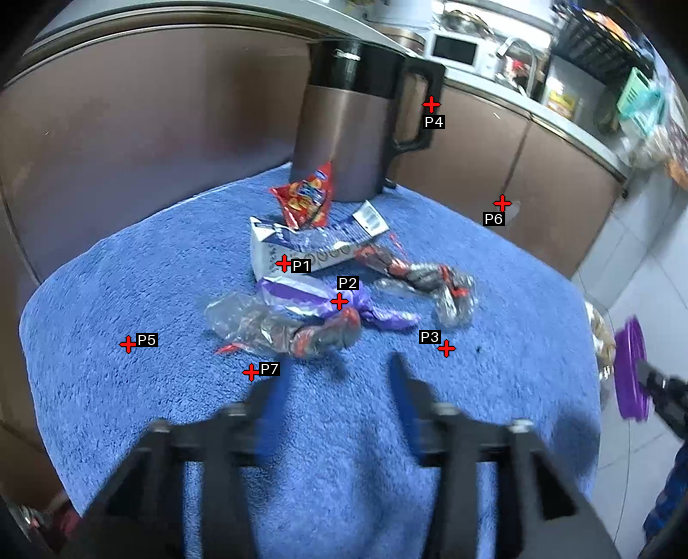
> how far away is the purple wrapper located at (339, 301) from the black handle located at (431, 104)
about 319 millimeters
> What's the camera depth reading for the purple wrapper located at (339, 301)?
about 179 millimeters
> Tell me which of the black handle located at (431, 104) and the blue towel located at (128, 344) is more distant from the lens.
the black handle
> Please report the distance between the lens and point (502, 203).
about 846 millimeters
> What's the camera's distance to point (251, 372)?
about 165 millimeters
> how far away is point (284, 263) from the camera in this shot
about 217 millimeters
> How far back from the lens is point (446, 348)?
about 204 millimeters
